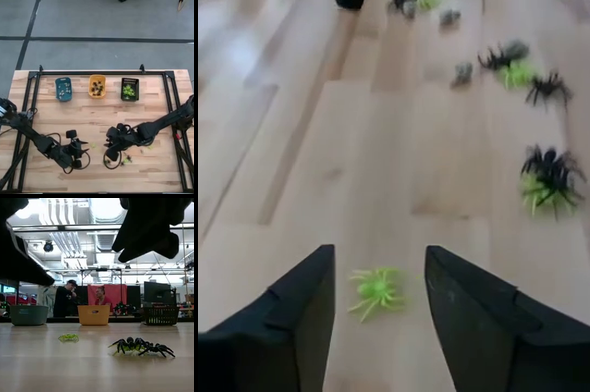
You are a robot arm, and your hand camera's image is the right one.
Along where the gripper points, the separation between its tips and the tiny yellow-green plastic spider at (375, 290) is 5.8 centimeters.
